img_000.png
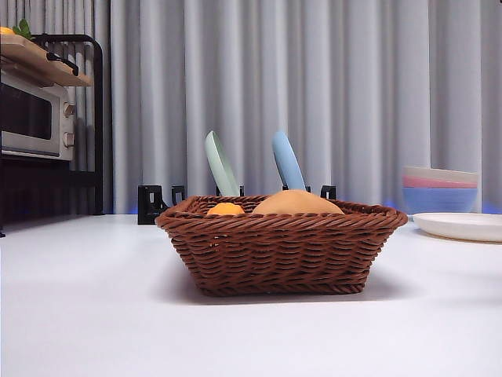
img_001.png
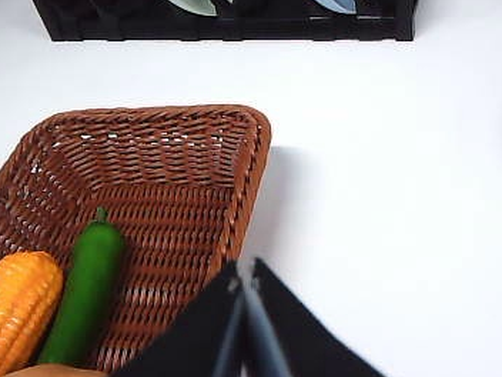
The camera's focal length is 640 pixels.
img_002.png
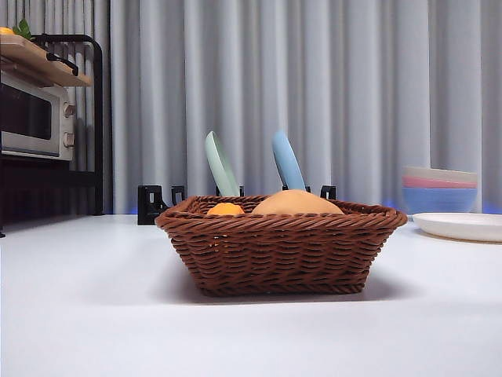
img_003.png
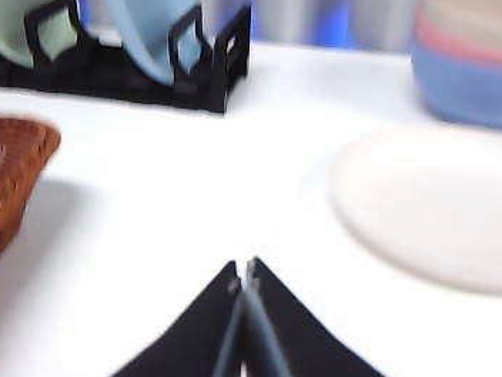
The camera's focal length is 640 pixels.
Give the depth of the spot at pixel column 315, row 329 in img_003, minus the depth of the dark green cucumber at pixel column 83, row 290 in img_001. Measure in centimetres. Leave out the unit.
-29
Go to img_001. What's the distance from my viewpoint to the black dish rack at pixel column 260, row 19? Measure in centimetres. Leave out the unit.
63
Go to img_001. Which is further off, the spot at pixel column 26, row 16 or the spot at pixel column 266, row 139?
spot at pixel column 26, row 16
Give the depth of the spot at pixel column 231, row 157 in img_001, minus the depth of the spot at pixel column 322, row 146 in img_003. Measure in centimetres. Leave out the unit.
-10
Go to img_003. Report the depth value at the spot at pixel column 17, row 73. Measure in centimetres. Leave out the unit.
63
